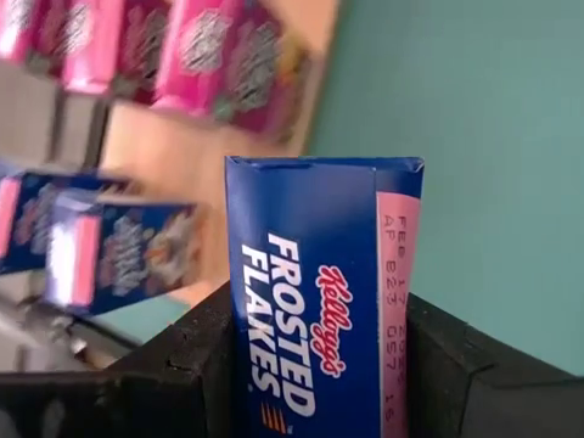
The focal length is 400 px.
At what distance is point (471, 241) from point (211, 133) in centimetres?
23.0

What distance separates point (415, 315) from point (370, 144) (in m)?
0.273

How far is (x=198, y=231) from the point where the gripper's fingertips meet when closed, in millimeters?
241

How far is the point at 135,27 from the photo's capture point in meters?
0.227

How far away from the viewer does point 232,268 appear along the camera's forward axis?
79mm

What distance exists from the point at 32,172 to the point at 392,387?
0.274m

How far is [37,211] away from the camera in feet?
0.879

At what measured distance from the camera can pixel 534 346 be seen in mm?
301

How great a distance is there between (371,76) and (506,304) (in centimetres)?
21.1

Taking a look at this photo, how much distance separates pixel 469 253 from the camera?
1.032 feet

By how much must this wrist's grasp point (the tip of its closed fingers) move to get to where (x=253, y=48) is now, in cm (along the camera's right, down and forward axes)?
(-2.6, -11.3, 10.4)

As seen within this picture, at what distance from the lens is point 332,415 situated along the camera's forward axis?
0.075m

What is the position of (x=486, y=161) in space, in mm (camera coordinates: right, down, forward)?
(148, -44, 309)

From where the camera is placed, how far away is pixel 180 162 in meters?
0.347

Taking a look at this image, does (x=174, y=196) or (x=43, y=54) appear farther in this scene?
(x=174, y=196)

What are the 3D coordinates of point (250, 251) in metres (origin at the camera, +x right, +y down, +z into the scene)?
(-0.008, 0.006, 0.076)

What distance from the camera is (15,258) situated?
264 millimetres

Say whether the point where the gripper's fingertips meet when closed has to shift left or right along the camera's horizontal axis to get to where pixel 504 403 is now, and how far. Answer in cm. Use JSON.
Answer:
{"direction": "right", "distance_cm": 2.3}

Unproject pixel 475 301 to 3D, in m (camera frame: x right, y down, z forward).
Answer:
(0.143, 0.064, 0.314)

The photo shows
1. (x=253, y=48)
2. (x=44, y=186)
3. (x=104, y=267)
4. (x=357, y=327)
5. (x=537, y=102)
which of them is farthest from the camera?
(x=537, y=102)

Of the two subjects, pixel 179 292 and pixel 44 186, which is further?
pixel 179 292

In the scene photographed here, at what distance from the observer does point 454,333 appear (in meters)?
0.072

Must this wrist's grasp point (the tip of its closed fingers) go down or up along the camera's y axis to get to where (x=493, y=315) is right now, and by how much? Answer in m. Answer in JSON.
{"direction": "down", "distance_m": 0.055}

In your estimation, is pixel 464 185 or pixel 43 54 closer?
pixel 43 54

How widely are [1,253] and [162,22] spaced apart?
18.7 cm

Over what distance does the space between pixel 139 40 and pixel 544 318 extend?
1.113 ft

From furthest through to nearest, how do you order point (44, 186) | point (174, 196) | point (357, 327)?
point (174, 196), point (44, 186), point (357, 327)
